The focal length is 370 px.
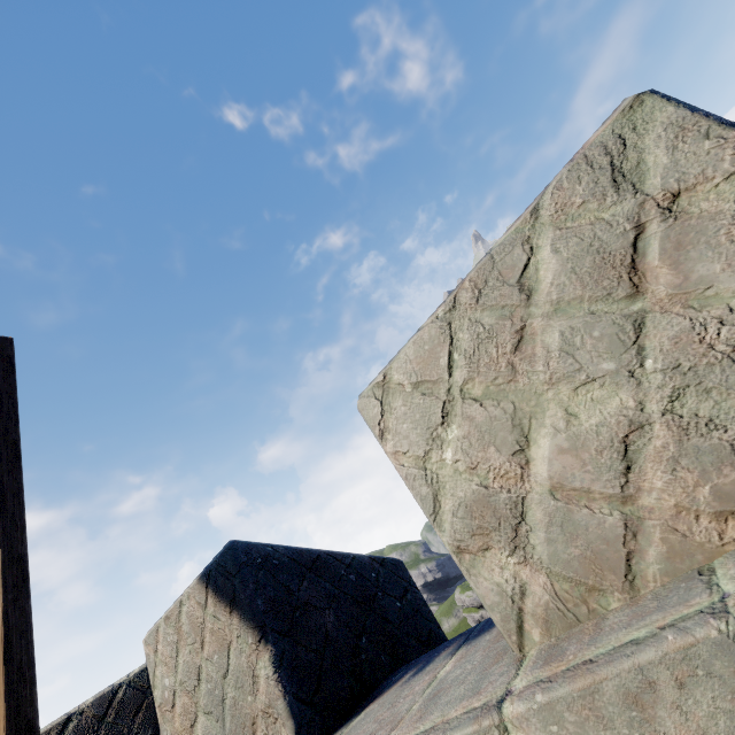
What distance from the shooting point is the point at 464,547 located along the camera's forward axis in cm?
119

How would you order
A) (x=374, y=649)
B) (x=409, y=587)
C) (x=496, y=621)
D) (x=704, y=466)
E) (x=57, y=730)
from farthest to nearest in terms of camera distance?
(x=57, y=730)
(x=409, y=587)
(x=374, y=649)
(x=496, y=621)
(x=704, y=466)

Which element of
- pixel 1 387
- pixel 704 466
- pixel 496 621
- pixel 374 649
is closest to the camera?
pixel 704 466

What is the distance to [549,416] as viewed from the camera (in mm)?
1065

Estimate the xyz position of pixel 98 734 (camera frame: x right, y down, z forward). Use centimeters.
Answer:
(-221, 301, 301)

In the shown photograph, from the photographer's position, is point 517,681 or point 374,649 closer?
point 517,681

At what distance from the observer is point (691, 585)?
79cm

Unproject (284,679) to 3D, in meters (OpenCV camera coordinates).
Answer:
(-0.39, 1.44, 1.70)

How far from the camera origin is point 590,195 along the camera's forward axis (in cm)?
104

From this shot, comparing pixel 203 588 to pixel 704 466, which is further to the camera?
pixel 203 588

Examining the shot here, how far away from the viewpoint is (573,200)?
107cm

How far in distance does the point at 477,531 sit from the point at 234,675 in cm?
162

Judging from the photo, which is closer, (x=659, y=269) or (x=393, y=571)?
(x=659, y=269)

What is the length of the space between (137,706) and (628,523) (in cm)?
420

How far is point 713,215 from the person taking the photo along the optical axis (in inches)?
34.6

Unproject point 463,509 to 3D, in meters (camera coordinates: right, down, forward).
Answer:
(0.31, 0.46, 1.20)

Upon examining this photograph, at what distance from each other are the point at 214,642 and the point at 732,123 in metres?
2.93

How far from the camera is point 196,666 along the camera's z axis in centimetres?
208

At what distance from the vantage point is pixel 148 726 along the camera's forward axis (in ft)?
9.96

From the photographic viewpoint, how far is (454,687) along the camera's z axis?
1.17m

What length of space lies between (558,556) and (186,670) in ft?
7.58

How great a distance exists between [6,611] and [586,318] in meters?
4.26

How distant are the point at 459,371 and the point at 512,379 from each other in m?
0.18
